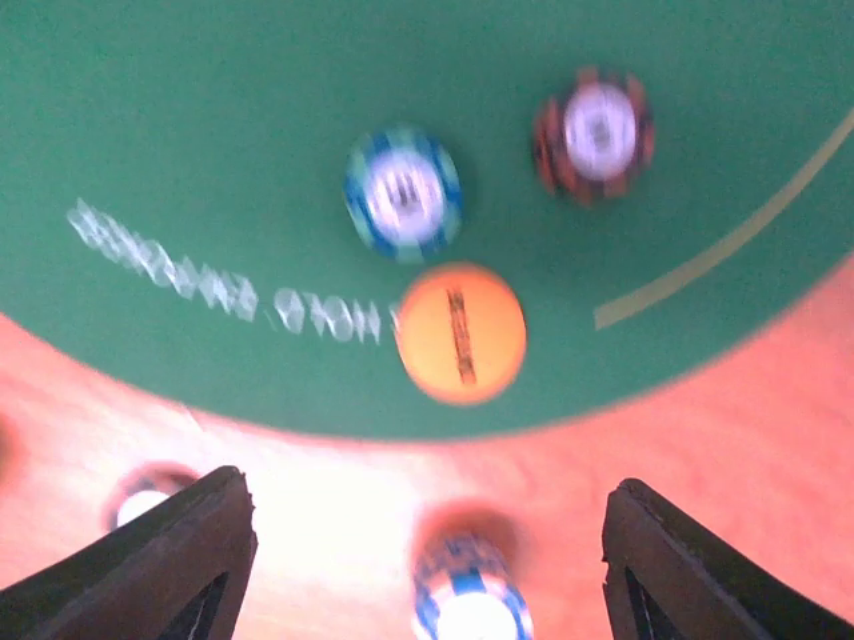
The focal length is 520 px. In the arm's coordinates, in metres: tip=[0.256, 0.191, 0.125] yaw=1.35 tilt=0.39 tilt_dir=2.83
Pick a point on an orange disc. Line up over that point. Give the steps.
Orange disc: at (461, 320)
Going straight down, the gripper lands at: (425, 390)
Offset right in the image ≈ 0.014 m
Offset up in the image ≈ 0.027 m
Image right, in the arm's axes = (cos(yaw), sin(yaw)) = (cos(1.35), sin(1.35)) = (0.219, 0.976)
Image up, in the arm's axes = (-sin(yaw), cos(yaw)) = (-0.976, 0.219)
Move = offset right × image right + offset up × image up = 0.014 × (0.219, 0.976) + 0.027 × (-0.976, 0.219) = (-0.023, 0.020) m
Target = tip + move = (0.256, 0.191) + (-0.023, 0.020) = (0.233, 0.211) m
Length of the move = √((-0.023)² + 0.020²) = 0.030 m
Lined up before the move (within 0.02 m)? 0.030 ≥ 0.02, so no
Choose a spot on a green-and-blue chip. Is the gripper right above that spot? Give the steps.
Green-and-blue chip: at (402, 186)
Going straight down, the gripper lands at: (425, 390)
Offset right in the image ≈ -0.009 m
Offset up in the image ≈ 0.075 m
Image right, in the arm's axes = (cos(yaw), sin(yaw)) = (cos(1.35), sin(1.35)) = (0.219, 0.976)
Image up, in the arm's axes = (-sin(yaw), cos(yaw)) = (-0.976, 0.219)
Move = offset right × image right + offset up × image up = -0.009 × (0.219, 0.976) + 0.075 × (-0.976, 0.219) = (-0.075, 0.008) m
Target = tip + move = (0.256, 0.191) + (-0.075, 0.008) = (0.181, 0.199) m
Length of the move = √((-0.075)² + 0.008²) = 0.075 m
Lined up (within 0.02 m)? 0.075 ≥ 0.02, so no
